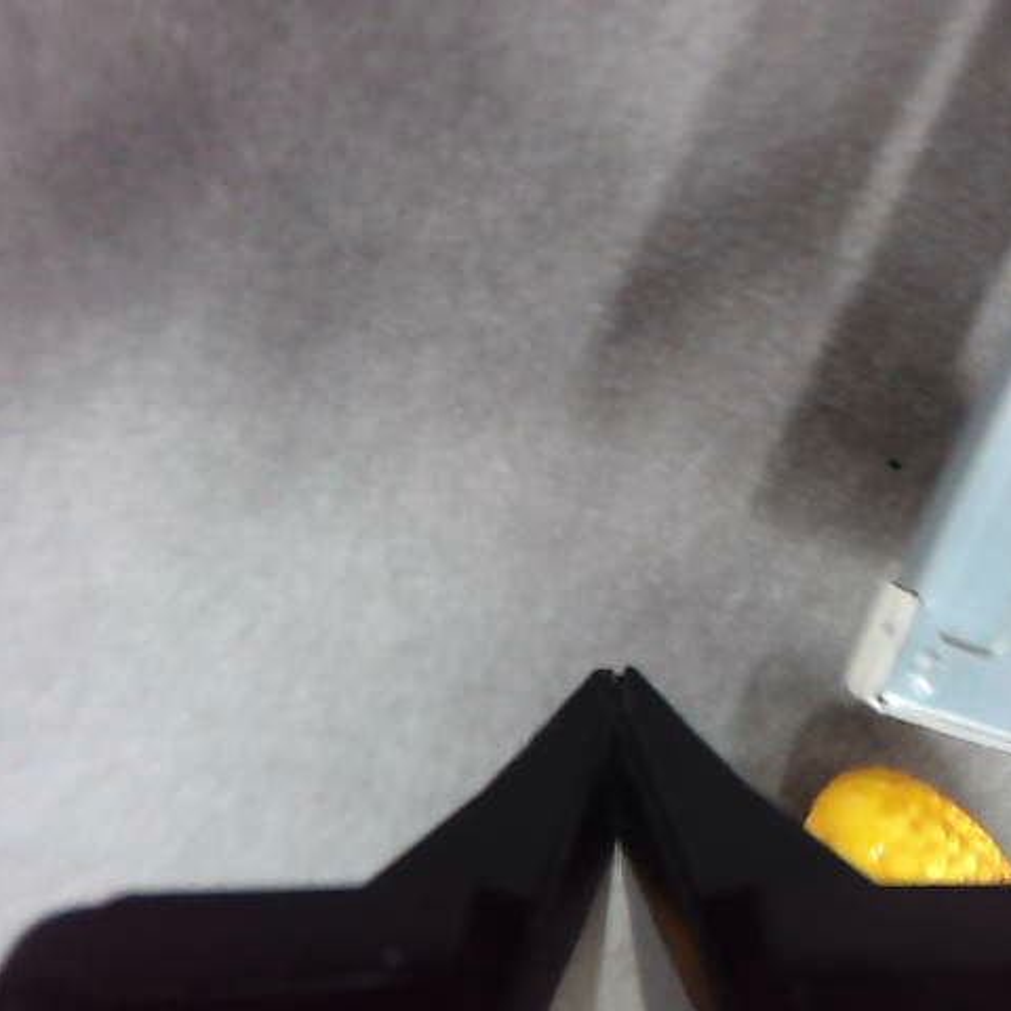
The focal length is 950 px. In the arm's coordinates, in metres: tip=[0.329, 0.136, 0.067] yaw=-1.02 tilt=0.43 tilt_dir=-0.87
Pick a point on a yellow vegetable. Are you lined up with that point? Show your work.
Yellow vegetable: at (885, 820)
Going straight down, the gripper lands at: (485, 583)
Error right in the image ≈ 0.076 m
Error up in the image ≈ -0.057 m
Image right, in the arm's axes = (cos(yaw), sin(yaw)) = (cos(-1.02), sin(-1.02)) = (0.523, -0.852)
Image up, in the arm's axes = (-sin(yaw), cos(yaw)) = (0.852, 0.523)
Move = error right × image right + error up × image up = 0.076 × (0.523, -0.852) + (-0.057) × (0.852, 0.523) = (-0.009, -0.095) m
Target = tip + move = (0.329, 0.136) + (-0.009, -0.095) = (0.320, 0.041) m
Length of the move = √((-0.009)² + (-0.095)²) = 0.095 m
Lined up (within 0.02 m)? 0.095 ≥ 0.02, so no
